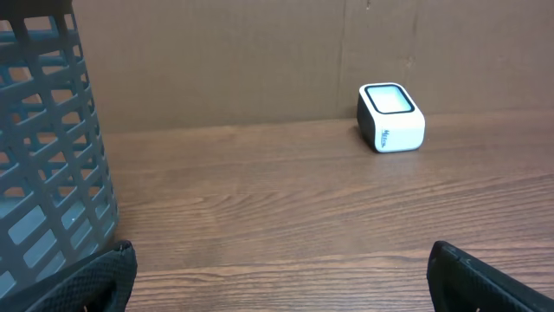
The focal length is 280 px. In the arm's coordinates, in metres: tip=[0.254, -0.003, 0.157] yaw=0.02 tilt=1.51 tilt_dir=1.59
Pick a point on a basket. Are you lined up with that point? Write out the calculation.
Basket: at (58, 204)
Spot straight below the gripper: below the picture
Error right in the picture ≈ -0.174 m
Error up in the picture ≈ 0.104 m
Picture right, in the arm's axes = (cos(yaw), sin(yaw)) = (cos(0.02), sin(0.02)) = (1.000, 0.020)
Picture up, in the arm's axes = (-sin(yaw), cos(yaw)) = (-0.020, 1.000)
Move = error right · picture right + error up · picture up = -0.174 · (1.000, 0.020) + 0.104 · (-0.020, 1.000) = (-0.176, 0.101) m
Target = tip + move = (0.254, -0.003) + (-0.176, 0.101) = (0.078, 0.098) m
Distance to move = √((-0.176)² + 0.101²) = 0.203 m
Lined up (within 0.02 m)? 0.203 ≥ 0.02, so no
